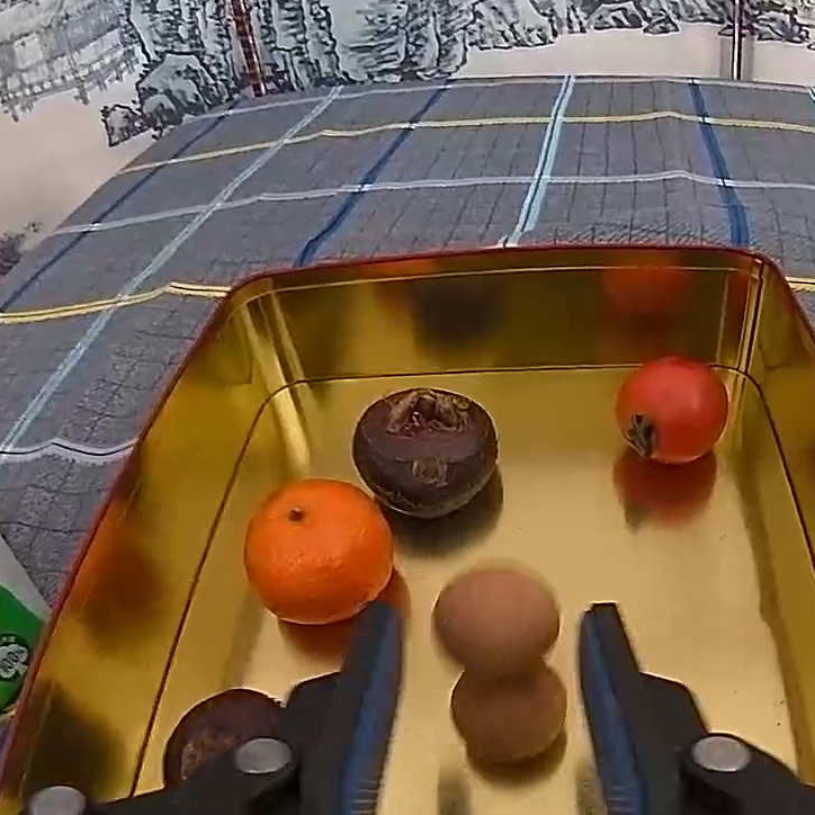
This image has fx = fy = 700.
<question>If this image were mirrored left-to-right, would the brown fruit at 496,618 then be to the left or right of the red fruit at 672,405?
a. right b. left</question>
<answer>a</answer>
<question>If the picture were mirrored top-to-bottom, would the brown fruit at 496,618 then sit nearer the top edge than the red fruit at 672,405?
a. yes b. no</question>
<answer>a</answer>
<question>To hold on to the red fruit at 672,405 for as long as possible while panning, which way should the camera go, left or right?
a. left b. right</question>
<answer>b</answer>
